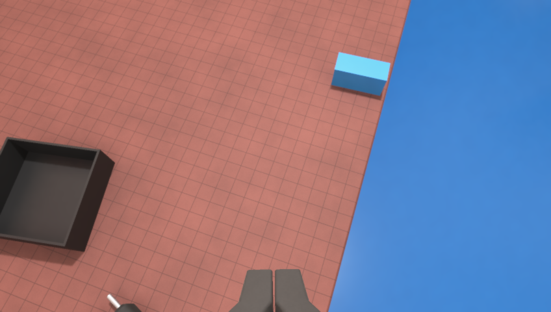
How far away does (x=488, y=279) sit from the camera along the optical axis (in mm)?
1172

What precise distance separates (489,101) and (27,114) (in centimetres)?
152.0

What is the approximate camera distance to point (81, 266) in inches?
13.05

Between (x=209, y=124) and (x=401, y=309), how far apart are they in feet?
3.365

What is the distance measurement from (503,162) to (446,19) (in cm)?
67.7

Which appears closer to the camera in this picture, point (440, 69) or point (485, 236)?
point (485, 236)

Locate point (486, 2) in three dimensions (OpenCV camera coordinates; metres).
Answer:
(0.938, -0.679, 1.616)

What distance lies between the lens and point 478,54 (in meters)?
1.509

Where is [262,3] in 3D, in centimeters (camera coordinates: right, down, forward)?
(-1.6, -18.8, 44.9)

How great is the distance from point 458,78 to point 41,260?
1.534 m

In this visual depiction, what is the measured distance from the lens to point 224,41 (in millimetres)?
427

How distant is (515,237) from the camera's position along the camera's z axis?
122.1 cm

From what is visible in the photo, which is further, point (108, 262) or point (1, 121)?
point (1, 121)

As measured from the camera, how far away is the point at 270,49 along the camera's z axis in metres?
0.422

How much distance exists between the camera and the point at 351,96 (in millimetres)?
397

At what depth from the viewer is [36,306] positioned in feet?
1.046

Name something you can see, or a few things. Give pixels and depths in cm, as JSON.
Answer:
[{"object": "tray", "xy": [51, 192], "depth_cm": 35.6}, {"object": "block", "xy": [360, 73], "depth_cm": 37.4}]

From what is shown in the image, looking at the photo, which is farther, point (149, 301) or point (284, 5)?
point (284, 5)
